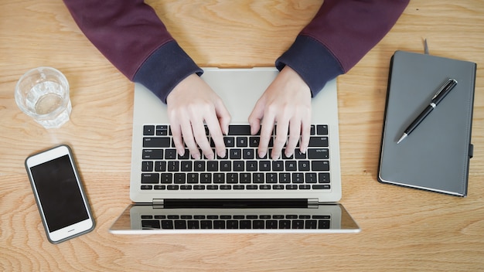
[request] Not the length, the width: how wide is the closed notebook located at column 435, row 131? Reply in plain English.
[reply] roughly 12.9 centimetres
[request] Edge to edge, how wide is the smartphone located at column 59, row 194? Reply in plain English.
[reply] Approximately 7.0 centimetres.
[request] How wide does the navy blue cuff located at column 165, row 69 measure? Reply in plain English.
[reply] I'd put it at 8.2 centimetres.
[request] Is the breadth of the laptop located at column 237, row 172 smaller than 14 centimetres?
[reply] no
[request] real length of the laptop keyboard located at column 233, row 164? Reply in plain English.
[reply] 27.4 centimetres or so.
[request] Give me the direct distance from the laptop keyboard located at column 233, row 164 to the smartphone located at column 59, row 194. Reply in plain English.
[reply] Roughly 26.0 centimetres.
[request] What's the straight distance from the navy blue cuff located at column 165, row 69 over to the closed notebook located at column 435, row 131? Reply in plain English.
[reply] roughly 41.3 centimetres
